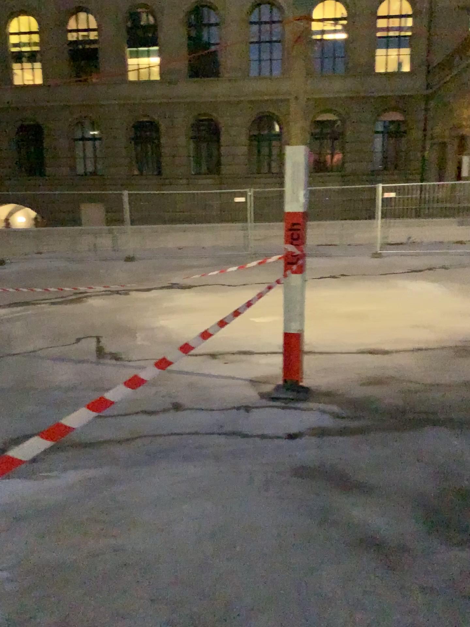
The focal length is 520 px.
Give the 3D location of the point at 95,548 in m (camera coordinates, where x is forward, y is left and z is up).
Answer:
(2.47, 0.66, -1.15)

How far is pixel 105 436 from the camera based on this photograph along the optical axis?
364 centimetres

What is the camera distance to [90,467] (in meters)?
3.23

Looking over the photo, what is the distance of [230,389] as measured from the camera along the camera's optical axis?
4.45m

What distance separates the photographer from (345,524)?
2572 mm

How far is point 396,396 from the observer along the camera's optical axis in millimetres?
4207

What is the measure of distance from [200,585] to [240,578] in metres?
0.17

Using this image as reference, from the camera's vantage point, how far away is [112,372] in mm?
4898

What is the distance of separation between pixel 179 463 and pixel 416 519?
143 centimetres

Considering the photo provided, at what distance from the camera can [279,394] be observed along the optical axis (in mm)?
4312

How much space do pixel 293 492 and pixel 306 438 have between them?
27.4 inches

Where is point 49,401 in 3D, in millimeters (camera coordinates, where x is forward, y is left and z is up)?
(4359, 1551, -797)

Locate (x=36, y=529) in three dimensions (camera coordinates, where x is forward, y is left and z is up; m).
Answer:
(2.65, 1.01, -1.13)

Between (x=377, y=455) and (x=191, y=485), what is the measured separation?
117 cm

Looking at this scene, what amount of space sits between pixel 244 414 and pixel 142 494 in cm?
126

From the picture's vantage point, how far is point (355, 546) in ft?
7.89

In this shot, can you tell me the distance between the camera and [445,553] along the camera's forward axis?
2328mm
